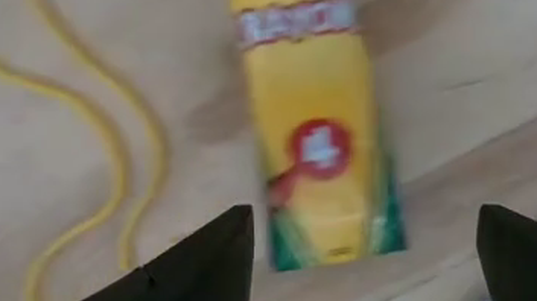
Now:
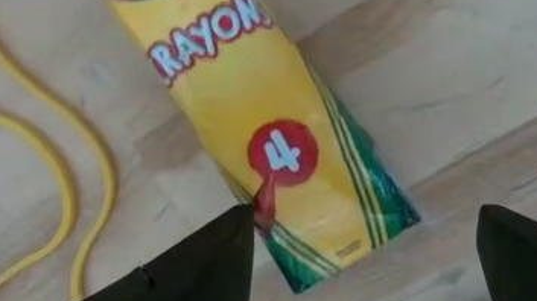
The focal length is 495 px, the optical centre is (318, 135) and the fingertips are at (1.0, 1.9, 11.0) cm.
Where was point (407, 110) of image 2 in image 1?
[446, 88]
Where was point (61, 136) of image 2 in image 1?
[114, 110]
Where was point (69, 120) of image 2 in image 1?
[121, 97]
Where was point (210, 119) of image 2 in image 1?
[269, 97]
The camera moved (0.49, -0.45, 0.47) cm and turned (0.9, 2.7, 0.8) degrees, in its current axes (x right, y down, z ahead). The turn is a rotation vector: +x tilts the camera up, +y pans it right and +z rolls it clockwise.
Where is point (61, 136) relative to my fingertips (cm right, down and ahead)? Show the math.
Same point in image 1: (114, 110)
Lens distortion: small
Without the rotation = (114, 110) rotated by (-0.9, -2.7, -0.8) degrees = (86, 120)
Shift in x = 86 - 61 = 25 px
Pixels from centre = 86 - 318 = -232 px
Depth = (focal length * move right - pixels from centre * move ahead) / shift = (495 * 0.49 - (-232) * 0.47) / 25 = (242.55 - (-109.04)) / 25 = 351.59 / 25 = 14.1 cm
Right of the camera = (x - centre x) * depth / focal length = (61 - 318) * 14.1 / 495 = -7.3 cm
Down from the camera = (y - centre y) * depth / focal length = (136 - 135) * 14.1 / 495 = 0.0 cm
From the fingertips = (right, down, depth) - fingertips = (-7.3, 0.0, 14.1) - (1.0, 1.9, 11.0) = (-8.3, -1.9, 3.1) cm
Between the fingers? no
